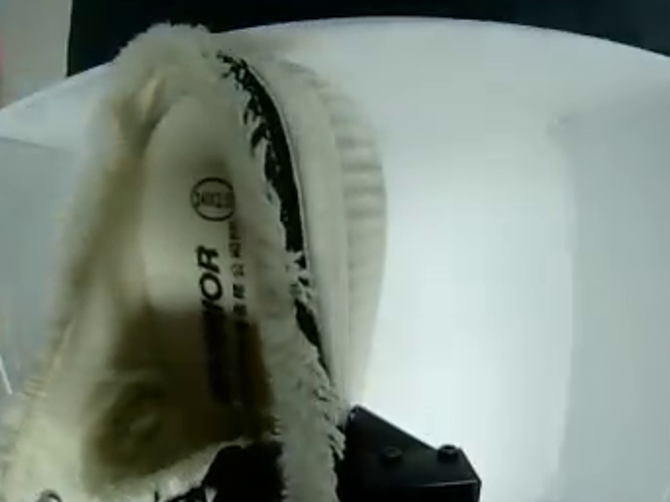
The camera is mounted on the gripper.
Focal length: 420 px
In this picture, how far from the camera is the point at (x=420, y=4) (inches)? Maybe 9.4 in.
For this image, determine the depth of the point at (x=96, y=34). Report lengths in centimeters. The camera is 22.4 cm from the point at (x=96, y=34).
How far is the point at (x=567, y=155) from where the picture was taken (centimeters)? Approximately 25.3 cm.
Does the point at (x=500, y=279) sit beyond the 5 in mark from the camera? yes
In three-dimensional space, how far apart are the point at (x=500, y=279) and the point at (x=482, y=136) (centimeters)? It's about 9.4 cm.
